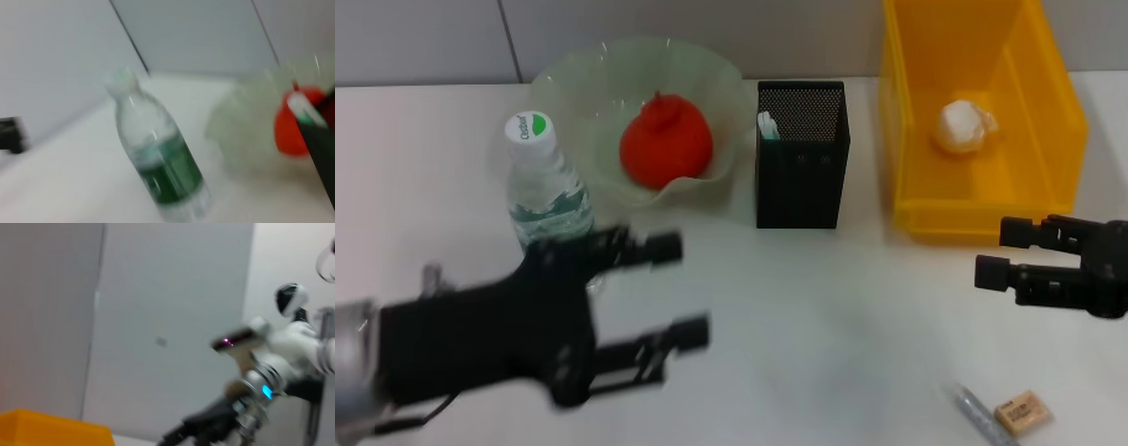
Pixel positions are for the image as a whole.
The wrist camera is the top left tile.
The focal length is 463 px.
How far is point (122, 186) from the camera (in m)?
0.623
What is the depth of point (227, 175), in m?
0.543
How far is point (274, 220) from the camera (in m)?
0.441
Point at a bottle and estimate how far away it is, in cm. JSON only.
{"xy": [159, 162], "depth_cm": 46.4}
